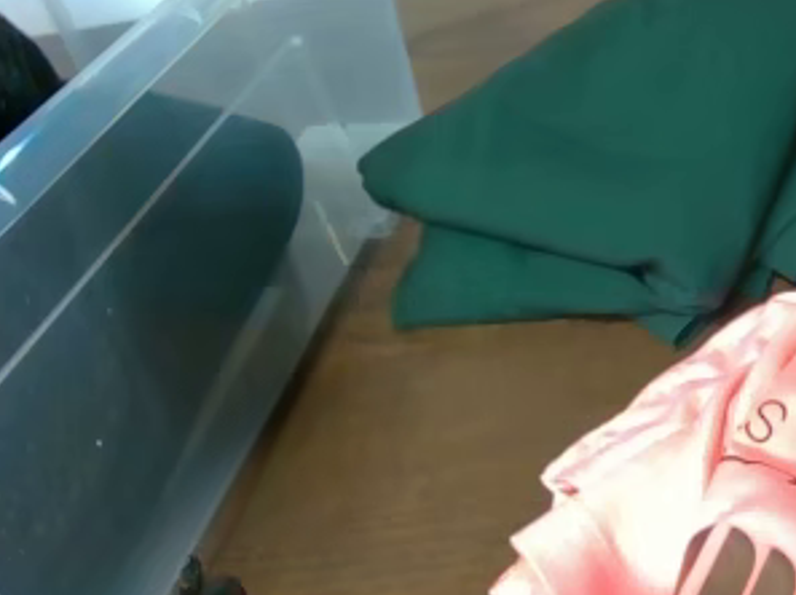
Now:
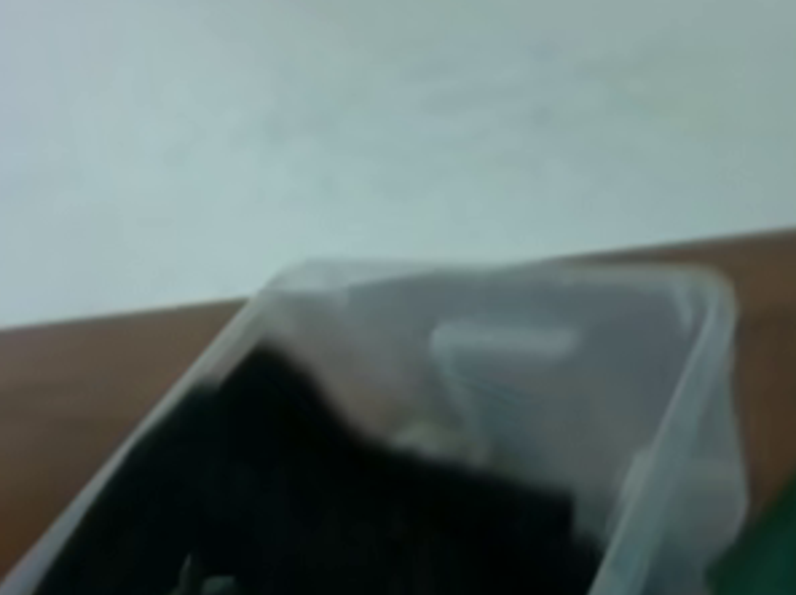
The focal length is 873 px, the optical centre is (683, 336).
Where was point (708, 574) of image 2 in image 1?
[362, 168]
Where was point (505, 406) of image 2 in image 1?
hidden
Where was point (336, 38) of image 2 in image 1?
out of view
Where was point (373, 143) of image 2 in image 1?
out of view
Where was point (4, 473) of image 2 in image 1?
out of view
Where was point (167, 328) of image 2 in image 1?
out of view
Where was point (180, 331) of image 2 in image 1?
out of view
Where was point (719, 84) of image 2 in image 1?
out of view
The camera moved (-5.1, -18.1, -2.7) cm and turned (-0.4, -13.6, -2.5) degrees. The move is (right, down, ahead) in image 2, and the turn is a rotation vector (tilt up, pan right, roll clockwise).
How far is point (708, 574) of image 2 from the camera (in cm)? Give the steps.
In image 1: (362, 168)
Lens distortion: small
Without the rotation = (362, 168) rotated by (0.4, 13.6, 2.5) degrees = (589, 162)
Disparity in y = 162 - 574 = -412 px
Pixels from centre = 162 - 336 = -174 px
Depth = (focal length * move down - pixels from centre * move ahead) / disparity = (873 * (-18.1) - (-174) * (-2.7)) / (-412) = (-15801.3 - 469.8) / (-412) = -16271.1 / (-412) = 39.5 cm
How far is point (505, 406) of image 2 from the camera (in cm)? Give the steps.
In image 1: hidden, so can't triangulate
Estimated depth ~ 48.0 cm
